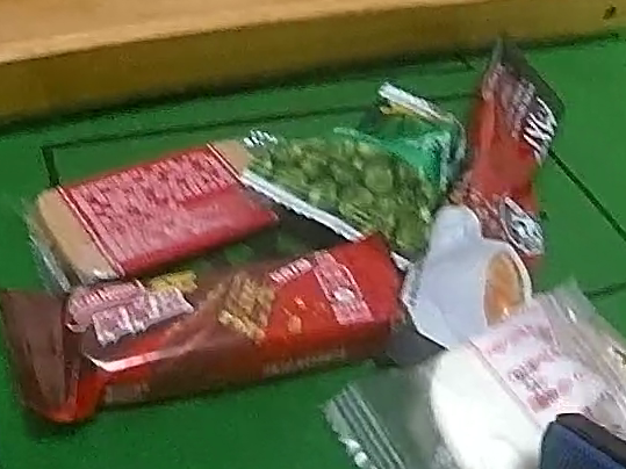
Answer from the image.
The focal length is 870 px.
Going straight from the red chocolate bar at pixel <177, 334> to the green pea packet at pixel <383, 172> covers 7 cm.
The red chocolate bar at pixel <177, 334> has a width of 3 cm.
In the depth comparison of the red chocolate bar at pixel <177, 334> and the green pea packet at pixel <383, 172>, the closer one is the red chocolate bar.
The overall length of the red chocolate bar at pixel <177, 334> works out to 9 cm.
